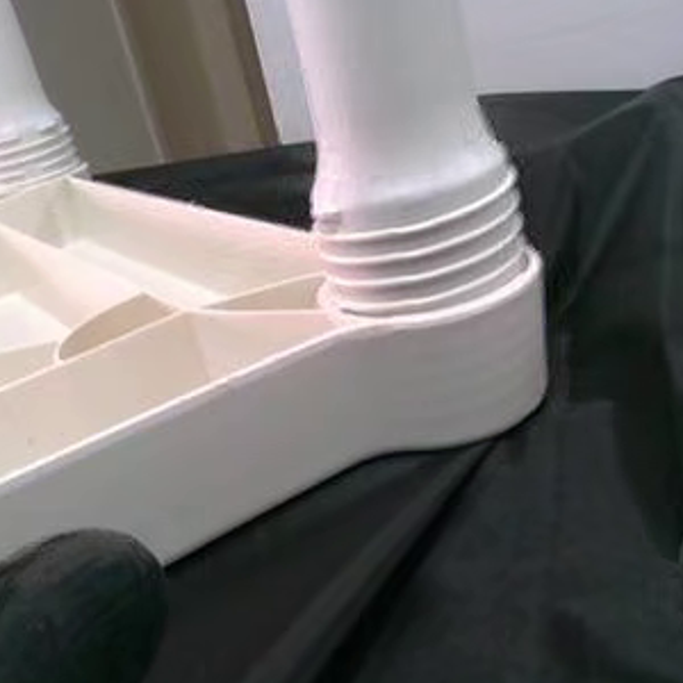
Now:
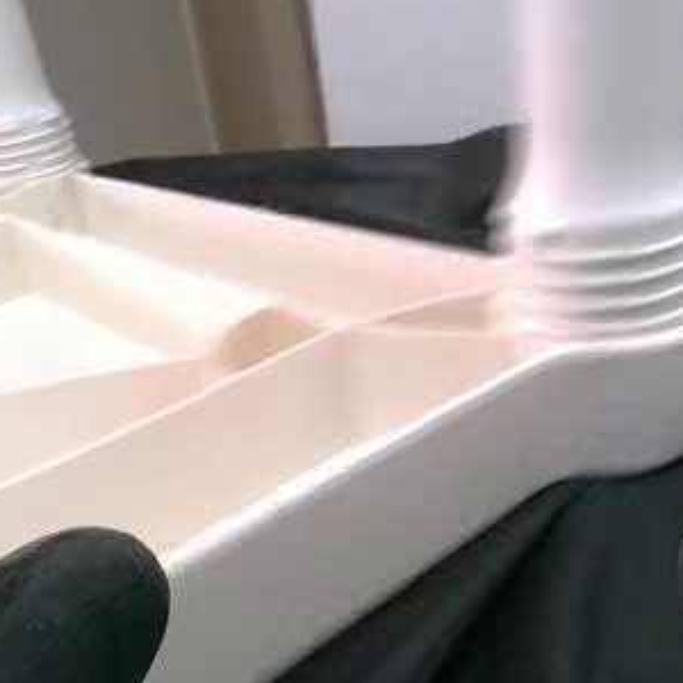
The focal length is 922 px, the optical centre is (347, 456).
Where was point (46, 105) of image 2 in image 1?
[44, 115]
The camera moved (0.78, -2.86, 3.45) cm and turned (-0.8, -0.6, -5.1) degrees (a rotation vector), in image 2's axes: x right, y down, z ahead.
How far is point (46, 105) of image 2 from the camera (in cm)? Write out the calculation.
Match in image 1: (44, 115)
Lens distortion: small
Without the rotation = (44, 115) rotated by (0.8, 0.6, 5.1) degrees = (85, 76)
Shift in x = 85 - 46 = 39 px
Pixels from centre = 85 - 347 = -262 px
Depth = (focal length × move right - pixels from centre × move ahead) / shift = (922 × 0.78 - (-262) × 3.45) / 39 = (719.16 - (-903.9)) / 39 = 1623.06 / 39 = 41.6 cm
